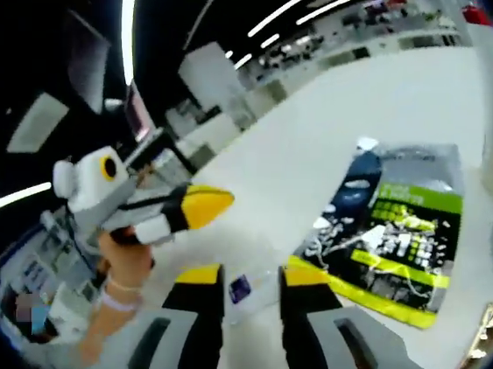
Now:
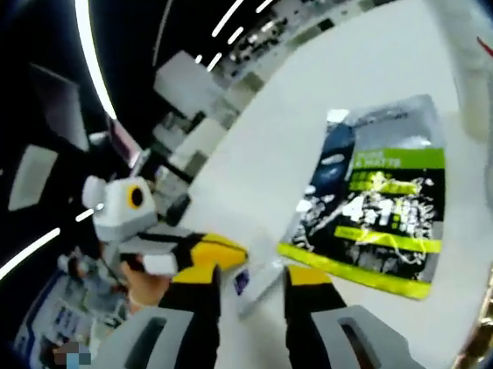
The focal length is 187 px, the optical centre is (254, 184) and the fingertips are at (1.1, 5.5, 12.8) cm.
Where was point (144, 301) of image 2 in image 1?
[123, 281]
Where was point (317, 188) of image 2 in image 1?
[337, 208]
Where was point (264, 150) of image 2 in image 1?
[283, 160]
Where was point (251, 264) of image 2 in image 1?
[254, 272]
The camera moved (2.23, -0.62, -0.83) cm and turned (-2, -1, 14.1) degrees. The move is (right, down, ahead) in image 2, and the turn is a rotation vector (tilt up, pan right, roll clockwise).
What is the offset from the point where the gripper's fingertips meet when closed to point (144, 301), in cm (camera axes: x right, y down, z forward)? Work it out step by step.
Same point in image 1: (123, 281)
Lens distortion: too large to triangulate
Estimated depth ≈ 18.7 cm
Right of the camera ≈ -15.3 cm
Down from the camera ≈ 16.2 cm
Offset = (right, down, depth) - fingertips = (-15.3, 16.2, 18.7) - (1.1, 5.5, 12.8) = (-16.4, 10.7, 5.9) cm
Is that point where the fingertips would close? no
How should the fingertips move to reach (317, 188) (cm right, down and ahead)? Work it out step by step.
Same point in image 1: (337, 208)
Lens distortion: too large to triangulate
Estimated depth ≈ 15.5 cm
Right of the camera ≈ 5.5 cm
Down from the camera ≈ 0.3 cm
Offset = (right, down, depth) - fingertips = (5.5, 0.3, 15.5) - (1.1, 5.5, 12.8) = (4.4, -5.2, 2.7) cm
Is that point where the fingertips would close? no
